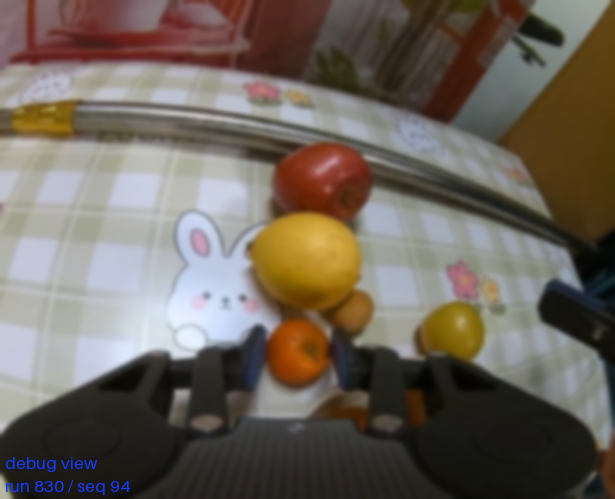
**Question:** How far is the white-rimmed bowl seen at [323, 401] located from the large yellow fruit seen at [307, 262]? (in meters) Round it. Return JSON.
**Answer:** {"answer_m": 0.07}

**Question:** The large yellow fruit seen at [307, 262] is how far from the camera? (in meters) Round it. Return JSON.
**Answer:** {"answer_m": 0.15}

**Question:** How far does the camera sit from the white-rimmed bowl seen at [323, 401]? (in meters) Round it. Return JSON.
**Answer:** {"answer_m": 0.13}

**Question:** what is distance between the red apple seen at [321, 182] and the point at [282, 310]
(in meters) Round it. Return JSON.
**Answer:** {"answer_m": 0.08}

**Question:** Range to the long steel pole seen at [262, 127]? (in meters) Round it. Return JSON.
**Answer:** {"answer_m": 0.22}

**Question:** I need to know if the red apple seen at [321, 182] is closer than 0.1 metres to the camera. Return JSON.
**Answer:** {"answer": false}

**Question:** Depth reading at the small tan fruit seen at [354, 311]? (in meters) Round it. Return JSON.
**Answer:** {"answer_m": 0.17}

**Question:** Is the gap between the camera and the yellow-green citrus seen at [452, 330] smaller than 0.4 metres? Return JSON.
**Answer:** {"answer": true}

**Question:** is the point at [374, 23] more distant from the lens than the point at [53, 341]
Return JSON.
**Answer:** {"answer": true}

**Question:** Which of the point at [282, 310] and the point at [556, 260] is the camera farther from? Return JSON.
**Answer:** {"answer": "point at [556, 260]"}

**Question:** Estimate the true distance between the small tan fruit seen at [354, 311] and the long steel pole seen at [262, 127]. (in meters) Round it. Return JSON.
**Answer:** {"answer_m": 0.15}

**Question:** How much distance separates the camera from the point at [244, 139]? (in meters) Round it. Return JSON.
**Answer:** {"answer_m": 0.22}

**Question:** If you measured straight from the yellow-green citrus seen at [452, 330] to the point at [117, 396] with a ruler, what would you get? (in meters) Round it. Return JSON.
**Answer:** {"answer_m": 0.18}

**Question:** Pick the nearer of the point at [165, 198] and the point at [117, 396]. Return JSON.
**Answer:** {"answer": "point at [117, 396]"}

